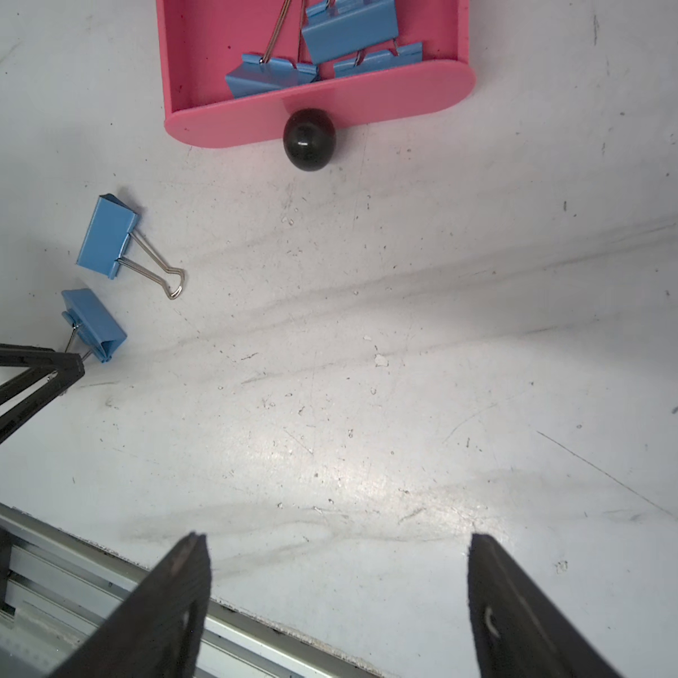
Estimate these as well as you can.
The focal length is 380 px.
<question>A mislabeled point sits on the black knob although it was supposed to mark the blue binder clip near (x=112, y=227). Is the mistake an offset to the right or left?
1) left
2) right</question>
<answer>2) right</answer>
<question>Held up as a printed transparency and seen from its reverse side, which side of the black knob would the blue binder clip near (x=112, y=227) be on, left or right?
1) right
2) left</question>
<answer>1) right</answer>
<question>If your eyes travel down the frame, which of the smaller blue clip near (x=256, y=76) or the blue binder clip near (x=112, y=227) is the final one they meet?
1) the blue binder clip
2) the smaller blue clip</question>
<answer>1) the blue binder clip</answer>
